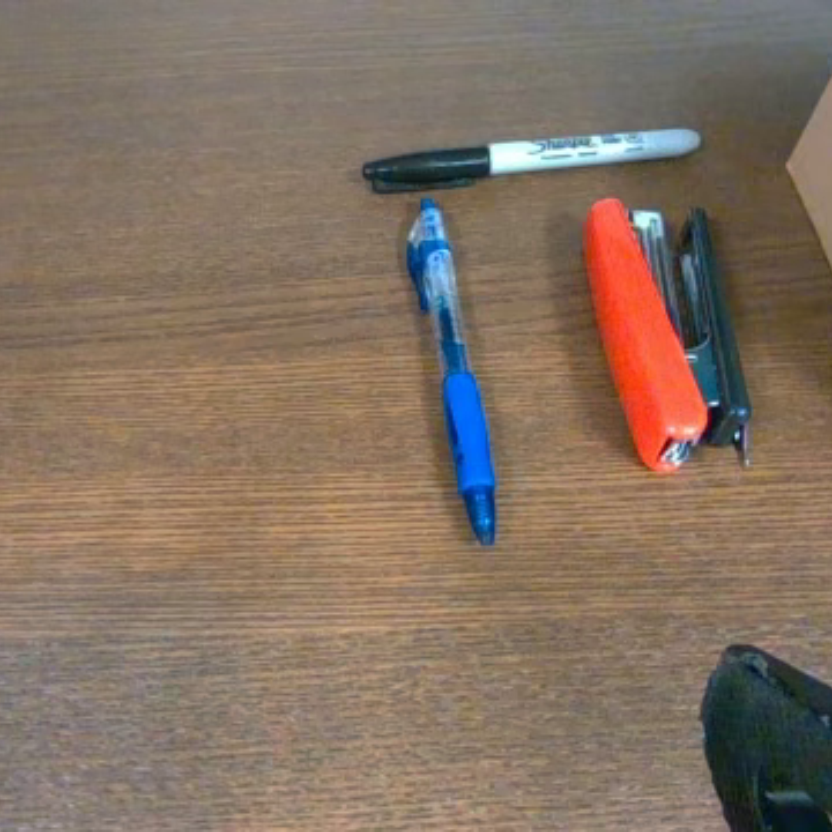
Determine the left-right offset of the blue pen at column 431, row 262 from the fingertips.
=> 1.2 in to the right
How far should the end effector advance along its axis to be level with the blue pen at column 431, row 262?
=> approx. 7.8 in
